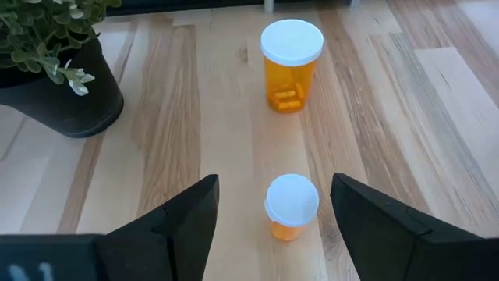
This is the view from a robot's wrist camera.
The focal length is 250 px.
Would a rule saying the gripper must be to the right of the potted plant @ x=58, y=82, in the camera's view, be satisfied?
Yes.
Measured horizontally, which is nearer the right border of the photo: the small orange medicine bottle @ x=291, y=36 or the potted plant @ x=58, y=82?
The small orange medicine bottle.
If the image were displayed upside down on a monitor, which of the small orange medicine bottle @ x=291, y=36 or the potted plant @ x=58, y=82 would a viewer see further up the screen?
The potted plant.
